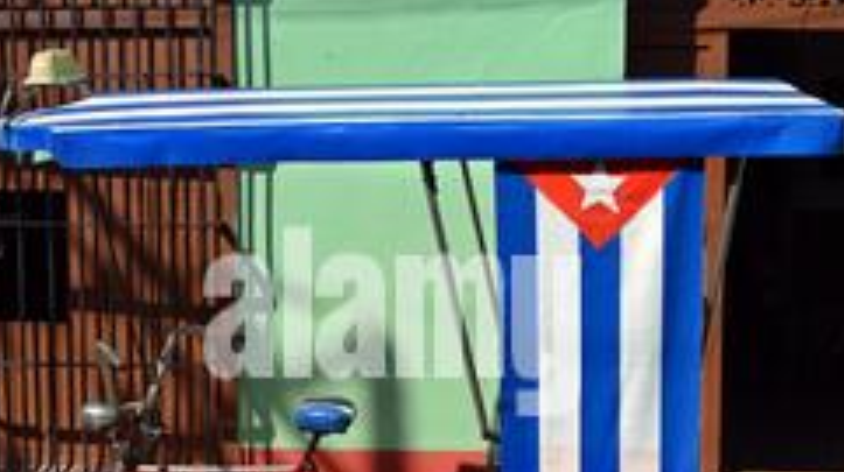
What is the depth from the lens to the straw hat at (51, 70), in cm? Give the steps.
Opposite edges: (23, 79), (87, 77)
Real size across the view: about 29.5 cm
Apparent size = sqrt((87 - 23)^2 + (79 - 77)^2) = 64 px
Focal length: about 1440 px
Depth = focal length * real size / apparent size = 1440 * 29.5 / 64 = 663.8 cm
